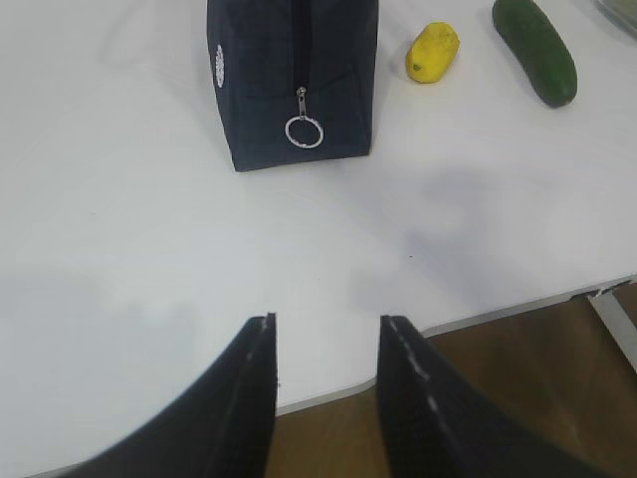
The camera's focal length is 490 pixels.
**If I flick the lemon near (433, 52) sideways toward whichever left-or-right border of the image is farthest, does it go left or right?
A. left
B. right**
A. left

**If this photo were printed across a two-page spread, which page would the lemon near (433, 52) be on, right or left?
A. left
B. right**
B. right

